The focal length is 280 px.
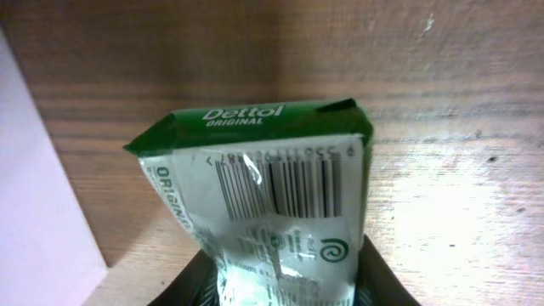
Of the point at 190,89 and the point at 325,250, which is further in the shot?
the point at 190,89

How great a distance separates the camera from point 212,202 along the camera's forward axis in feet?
0.22

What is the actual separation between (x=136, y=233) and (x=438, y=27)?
0.18m

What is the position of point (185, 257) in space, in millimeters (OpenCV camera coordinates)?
(-50, 63, 164)

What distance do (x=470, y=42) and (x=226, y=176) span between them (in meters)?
0.09

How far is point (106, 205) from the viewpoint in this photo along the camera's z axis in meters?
0.15

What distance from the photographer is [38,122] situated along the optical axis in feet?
0.43

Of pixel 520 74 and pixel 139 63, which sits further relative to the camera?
pixel 139 63

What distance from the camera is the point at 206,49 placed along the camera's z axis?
107 mm

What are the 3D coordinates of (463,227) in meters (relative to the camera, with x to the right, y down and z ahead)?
(0.088, 0.034, 0.124)

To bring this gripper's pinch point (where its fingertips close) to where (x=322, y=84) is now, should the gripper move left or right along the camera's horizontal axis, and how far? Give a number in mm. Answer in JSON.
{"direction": "right", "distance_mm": 20}

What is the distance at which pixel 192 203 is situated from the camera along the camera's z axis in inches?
2.66

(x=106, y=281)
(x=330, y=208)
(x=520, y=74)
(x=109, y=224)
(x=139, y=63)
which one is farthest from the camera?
(x=106, y=281)

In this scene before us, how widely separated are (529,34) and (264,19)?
8.6 cm

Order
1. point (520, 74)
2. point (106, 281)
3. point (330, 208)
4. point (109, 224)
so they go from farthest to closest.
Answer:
1. point (106, 281)
2. point (109, 224)
3. point (520, 74)
4. point (330, 208)

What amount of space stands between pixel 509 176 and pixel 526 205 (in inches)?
0.68

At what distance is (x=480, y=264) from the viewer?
132mm

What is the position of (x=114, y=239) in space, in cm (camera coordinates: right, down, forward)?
(-9.5, 5.3, 16.8)

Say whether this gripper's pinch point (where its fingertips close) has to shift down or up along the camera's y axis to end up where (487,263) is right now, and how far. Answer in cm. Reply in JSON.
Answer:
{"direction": "down", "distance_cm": 1.8}

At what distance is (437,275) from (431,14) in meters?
0.12

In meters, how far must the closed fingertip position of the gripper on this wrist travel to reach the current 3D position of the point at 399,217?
0.07

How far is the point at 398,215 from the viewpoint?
0.13m

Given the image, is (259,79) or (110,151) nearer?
(259,79)

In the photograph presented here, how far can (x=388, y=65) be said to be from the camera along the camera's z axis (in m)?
0.10

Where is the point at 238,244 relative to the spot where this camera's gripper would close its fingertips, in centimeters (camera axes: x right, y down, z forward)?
(-0.8, -1.1, -2.2)

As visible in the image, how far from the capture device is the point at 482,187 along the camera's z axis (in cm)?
11.4

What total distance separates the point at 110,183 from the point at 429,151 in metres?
0.15
